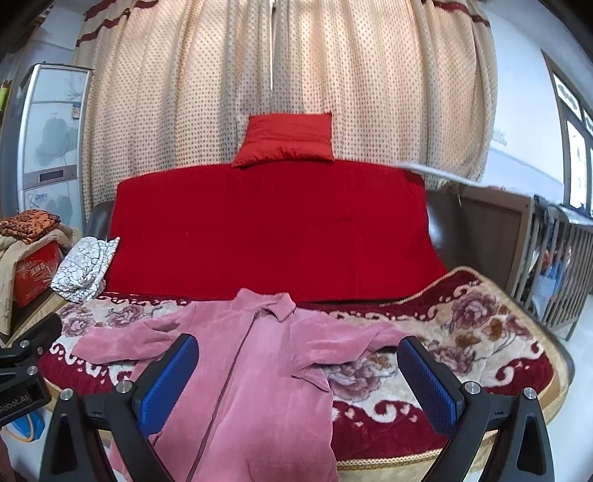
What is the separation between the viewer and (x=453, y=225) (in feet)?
2.867

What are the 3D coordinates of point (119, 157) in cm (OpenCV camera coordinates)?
(-99.1, -50.1, 101.9)

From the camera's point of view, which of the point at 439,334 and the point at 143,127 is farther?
the point at 143,127

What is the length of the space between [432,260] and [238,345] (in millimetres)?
714

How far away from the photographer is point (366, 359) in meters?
0.439

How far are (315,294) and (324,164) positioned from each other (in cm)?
48.4

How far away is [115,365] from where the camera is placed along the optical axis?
360 millimetres

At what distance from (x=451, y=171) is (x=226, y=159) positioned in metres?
1.177

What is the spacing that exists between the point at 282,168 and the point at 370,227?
390mm

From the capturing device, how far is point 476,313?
18.58 inches

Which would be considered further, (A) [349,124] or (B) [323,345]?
(A) [349,124]

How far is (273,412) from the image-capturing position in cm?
30.2

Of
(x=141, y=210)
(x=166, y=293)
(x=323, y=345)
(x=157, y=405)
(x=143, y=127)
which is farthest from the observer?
(x=143, y=127)

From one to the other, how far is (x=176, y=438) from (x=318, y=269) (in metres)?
0.613

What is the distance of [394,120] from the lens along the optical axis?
101.5 cm

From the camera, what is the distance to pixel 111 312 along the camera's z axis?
0.575m

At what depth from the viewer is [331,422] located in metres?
0.285

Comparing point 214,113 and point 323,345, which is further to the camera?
point 214,113

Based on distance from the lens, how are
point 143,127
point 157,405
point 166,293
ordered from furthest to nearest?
point 143,127 > point 166,293 > point 157,405

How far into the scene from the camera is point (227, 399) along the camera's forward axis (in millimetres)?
318

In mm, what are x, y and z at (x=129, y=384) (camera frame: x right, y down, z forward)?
(-61, 50, 59)

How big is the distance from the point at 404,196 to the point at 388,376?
681 millimetres

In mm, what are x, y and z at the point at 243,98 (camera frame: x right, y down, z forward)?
(-258, -712, 1018)
